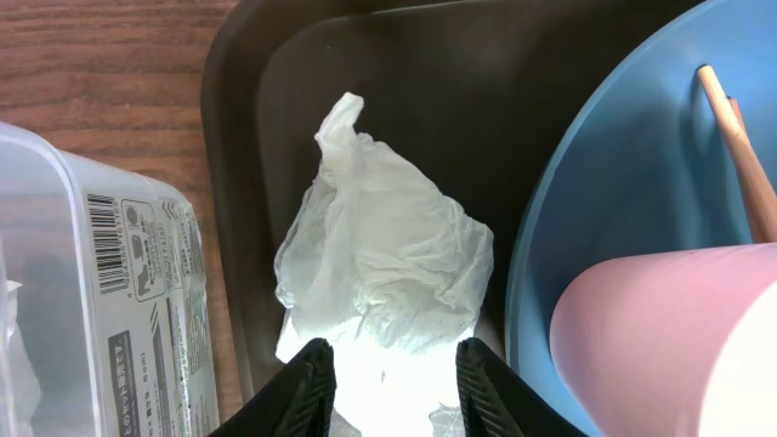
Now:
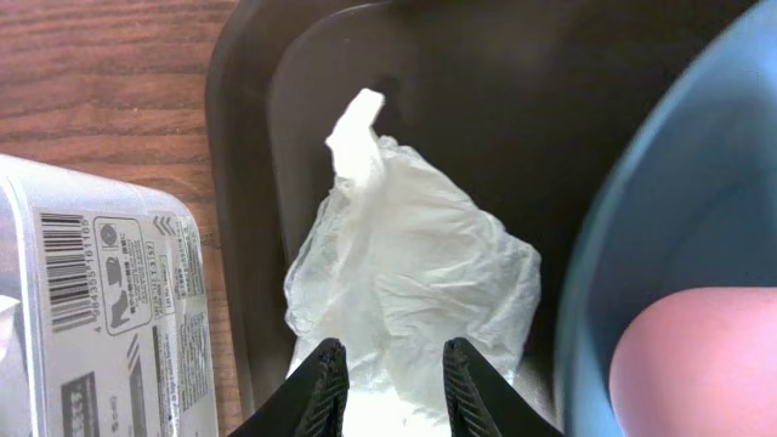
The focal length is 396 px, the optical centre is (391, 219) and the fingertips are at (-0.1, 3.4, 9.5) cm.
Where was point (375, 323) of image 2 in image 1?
[357, 293]
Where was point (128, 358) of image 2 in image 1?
[150, 323]
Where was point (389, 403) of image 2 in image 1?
[370, 355]
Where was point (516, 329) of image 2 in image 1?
[474, 293]
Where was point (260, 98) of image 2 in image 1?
[248, 98]
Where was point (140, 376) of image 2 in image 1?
[159, 339]
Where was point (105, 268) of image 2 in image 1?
[131, 244]
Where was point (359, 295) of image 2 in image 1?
[342, 270]
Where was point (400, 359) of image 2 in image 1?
[378, 322]
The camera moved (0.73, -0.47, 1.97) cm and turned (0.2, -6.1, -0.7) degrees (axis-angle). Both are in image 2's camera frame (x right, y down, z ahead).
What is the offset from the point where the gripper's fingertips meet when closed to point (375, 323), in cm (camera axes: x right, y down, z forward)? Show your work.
Match in image 1: (357, 293)
Lens distortion: small
Corrected for the turn = (357, 293) rotated by (-0.2, 6.1, 0.7) degrees = (398, 294)
Disparity in y = 294 - 323 = -29 px
Pixels from centre = 294 - 219 = 75 px
Depth = (focal length · move down - pixels from centre · move ahead) / disparity = (396 · (-0.47) - 75 · 1.97) / (-29) = (-186.12 - 147.75) / (-29) = -333.87 / (-29) = 11.5 cm
Right of the camera = (x - centre x) · depth / focal length = (375 - 391) · 11.5 / 396 = -0.5 cm
Down from the camera = (y - centre y) · depth / focal length = (323 - 219) · 11.5 / 396 = 3.0 cm
Offset = (right, down, depth) - fingertips = (-0.5, 3.0, 11.5) - (-0.1, 3.4, 9.5) = (-0.4, -0.4, 2.0) cm
Between the fingers? no
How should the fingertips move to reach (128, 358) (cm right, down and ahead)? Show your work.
Match in image 1: (150, 323)
Lens distortion: small
Corrected for the turn = (150, 323) rotated by (-0.2, 6.1, 0.7) degrees = (203, 316)
Disparity in x = 203 - 128 = 75 px
Pixels from centre = 203 - 391 = -188 px
Depth = (focal length · move right - pixels from centre · move ahead) / disparity = (396 · 0.73 - (-188) · 1.97) / 75 = (289.08 - (-370.36)) / 75 = 659.44 / 75 = 8.8 cm
Right of the camera = (x - centre x) · depth / focal length = (128 - 391) · 8.8 / 396 = -5.8 cm
Down from the camera = (y - centre y) · depth / focal length = (358 - 219) · 8.8 / 396 = 3.1 cm
Offset = (right, down, depth) - fingertips = (-5.8, 3.1, 8.8) - (-0.1, 3.4, 9.5) = (-5.7, -0.3, -0.7) cm
Between the fingers? no
